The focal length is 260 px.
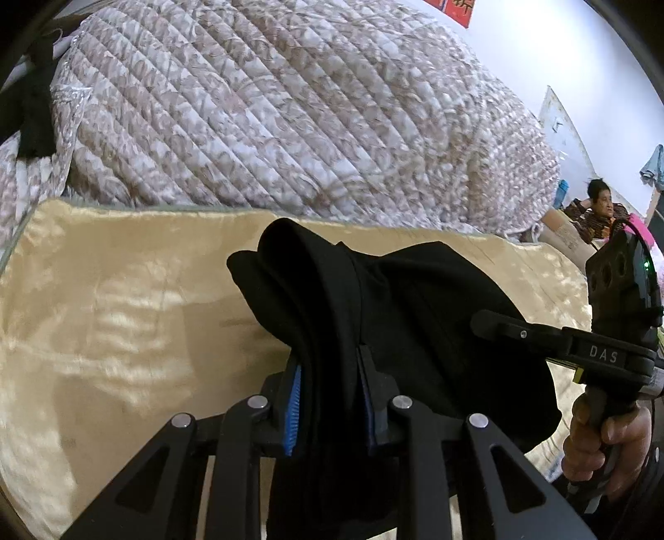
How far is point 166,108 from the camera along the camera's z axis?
0.259 m

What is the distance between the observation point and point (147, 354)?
0.589 ft

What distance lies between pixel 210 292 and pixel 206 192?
7.85 inches

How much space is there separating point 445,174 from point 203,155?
479mm

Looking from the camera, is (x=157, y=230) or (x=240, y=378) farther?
(x=157, y=230)

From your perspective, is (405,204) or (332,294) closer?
(332,294)

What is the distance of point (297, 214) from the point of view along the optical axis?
16.64 inches

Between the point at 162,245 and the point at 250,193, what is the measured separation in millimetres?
168

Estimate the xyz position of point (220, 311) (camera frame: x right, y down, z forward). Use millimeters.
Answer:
(-106, 25, 234)

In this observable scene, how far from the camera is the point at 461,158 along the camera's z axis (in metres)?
0.454

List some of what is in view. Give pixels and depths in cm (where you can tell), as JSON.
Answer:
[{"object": "black pants", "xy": [415, 315]}, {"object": "golden satin sheet", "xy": [124, 315], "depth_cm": 18.9}, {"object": "person", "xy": [598, 207]}]

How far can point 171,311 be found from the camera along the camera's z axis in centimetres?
22.0

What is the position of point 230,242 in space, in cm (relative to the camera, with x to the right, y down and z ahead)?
(-12.6, -5.5, 31.0)

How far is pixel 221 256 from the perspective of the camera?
287 mm

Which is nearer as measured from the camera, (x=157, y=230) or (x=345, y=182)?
(x=157, y=230)

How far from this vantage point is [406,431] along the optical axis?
0.214 ft

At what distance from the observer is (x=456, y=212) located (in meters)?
0.577

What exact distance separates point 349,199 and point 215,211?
0.237 metres
